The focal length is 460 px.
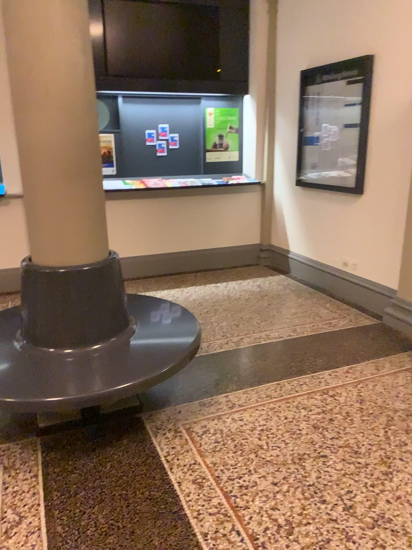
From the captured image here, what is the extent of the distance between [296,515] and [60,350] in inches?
52.2

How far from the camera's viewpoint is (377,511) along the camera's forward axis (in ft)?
6.05

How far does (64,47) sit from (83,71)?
13 cm

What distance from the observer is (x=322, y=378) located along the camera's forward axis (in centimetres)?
289

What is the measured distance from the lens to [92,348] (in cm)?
233

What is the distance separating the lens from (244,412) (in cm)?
254

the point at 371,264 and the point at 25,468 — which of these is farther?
the point at 371,264

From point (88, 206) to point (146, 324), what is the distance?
2.52 feet

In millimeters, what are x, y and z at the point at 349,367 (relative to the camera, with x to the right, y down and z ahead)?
(957, 651, 3020)

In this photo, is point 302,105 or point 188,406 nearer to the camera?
point 188,406

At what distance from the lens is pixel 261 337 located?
138 inches

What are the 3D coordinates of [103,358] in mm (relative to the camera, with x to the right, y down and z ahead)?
(-502, 441, 2242)

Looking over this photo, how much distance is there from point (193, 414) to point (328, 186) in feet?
8.96

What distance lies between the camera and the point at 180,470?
6.87 feet

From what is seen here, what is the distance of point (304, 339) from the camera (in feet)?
11.4

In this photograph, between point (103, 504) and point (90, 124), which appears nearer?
point (103, 504)

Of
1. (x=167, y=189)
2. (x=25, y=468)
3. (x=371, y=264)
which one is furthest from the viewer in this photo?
(x=167, y=189)

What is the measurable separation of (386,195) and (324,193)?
813 millimetres

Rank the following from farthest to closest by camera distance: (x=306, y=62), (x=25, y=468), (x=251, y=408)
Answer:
1. (x=306, y=62)
2. (x=251, y=408)
3. (x=25, y=468)

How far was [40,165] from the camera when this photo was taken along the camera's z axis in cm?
213

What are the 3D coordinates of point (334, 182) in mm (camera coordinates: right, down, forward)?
(1211, -805, 4262)

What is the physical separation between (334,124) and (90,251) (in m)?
2.83

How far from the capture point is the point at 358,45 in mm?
3803
